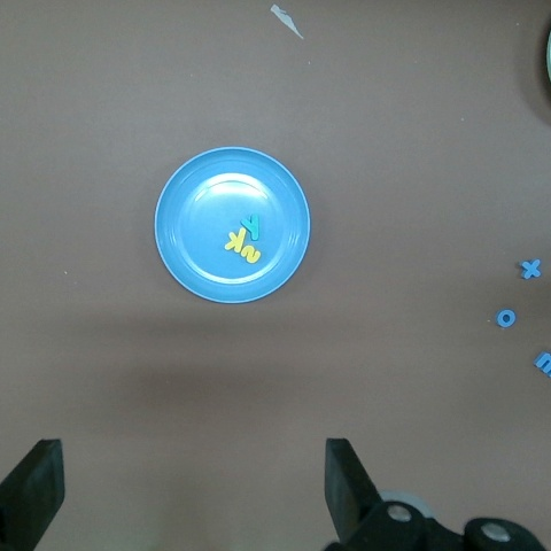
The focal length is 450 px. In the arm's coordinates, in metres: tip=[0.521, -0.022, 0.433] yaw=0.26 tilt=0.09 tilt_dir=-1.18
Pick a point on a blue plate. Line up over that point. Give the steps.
Blue plate: pixel (232, 223)
Spot straight below the gripper: (212, 270)
Gap right in the picture ≈ 0.027 m
Gap up in the picture ≈ 0.061 m
Picture right, in the arm's axes = (cos(yaw), sin(yaw)) = (cos(0.26), sin(0.26)) = (0.966, 0.257)
Picture up, in the arm's axes = (-sin(yaw), cos(yaw)) = (-0.257, 0.966)
Move = gap right × picture right + gap up × picture up = 0.027 × (0.966, 0.257) + 0.061 × (-0.257, 0.966) = (0.010, 0.066) m
Goal = tip + move = (0.521, -0.022) + (0.010, 0.066) = (0.531, 0.044) m
Length of the move = √(0.010² + 0.066²) = 0.067 m
Lined up to begin with (within 0.02 m)? 0.067 ≥ 0.02, so no
